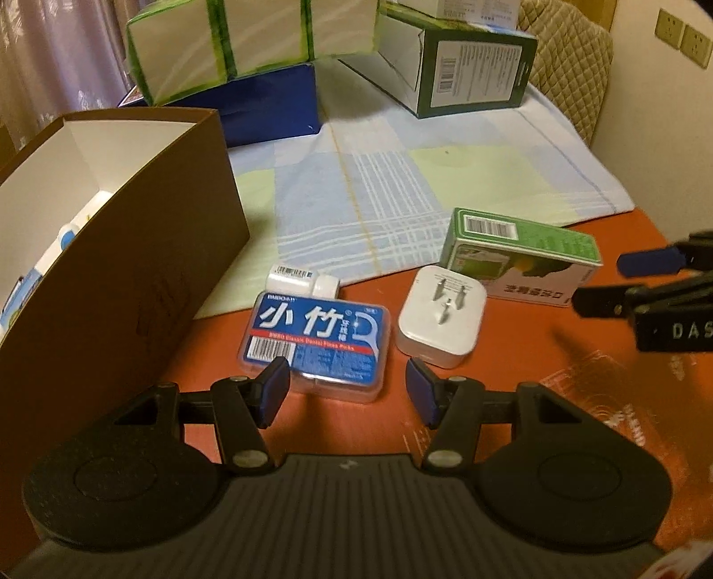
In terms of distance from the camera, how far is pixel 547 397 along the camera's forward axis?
0.256ft

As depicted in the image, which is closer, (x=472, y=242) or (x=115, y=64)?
(x=472, y=242)

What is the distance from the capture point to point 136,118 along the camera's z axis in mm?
193

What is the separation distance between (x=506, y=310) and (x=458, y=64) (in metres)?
0.305

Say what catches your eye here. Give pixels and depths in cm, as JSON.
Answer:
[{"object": "checked cloth", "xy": [379, 178], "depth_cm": 30.5}, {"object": "white plug adapter", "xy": [441, 322], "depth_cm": 19.3}, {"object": "blue floss-pick case", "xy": [317, 345], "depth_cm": 18.2}, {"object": "small white bottle", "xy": [303, 282], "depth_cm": 21.2}, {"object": "brown box", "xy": [129, 267], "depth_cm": 14.7}, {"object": "green carton", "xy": [522, 256], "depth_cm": 19.6}]

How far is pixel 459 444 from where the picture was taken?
0.065 metres

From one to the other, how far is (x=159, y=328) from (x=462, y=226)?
0.205 meters

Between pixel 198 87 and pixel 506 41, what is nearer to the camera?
pixel 198 87

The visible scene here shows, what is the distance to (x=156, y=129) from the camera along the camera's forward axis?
0.194m

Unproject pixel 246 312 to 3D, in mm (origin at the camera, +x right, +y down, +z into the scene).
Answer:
(-75, 21, 228)

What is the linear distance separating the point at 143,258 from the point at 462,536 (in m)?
0.185

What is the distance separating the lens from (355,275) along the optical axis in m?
0.242

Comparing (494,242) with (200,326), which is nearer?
(494,242)

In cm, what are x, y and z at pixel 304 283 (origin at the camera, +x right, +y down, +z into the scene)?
(-3.0, 0.0, 21.2)

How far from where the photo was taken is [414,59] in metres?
0.323

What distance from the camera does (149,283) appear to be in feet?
0.545

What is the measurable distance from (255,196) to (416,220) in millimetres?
147

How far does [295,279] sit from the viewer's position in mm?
213
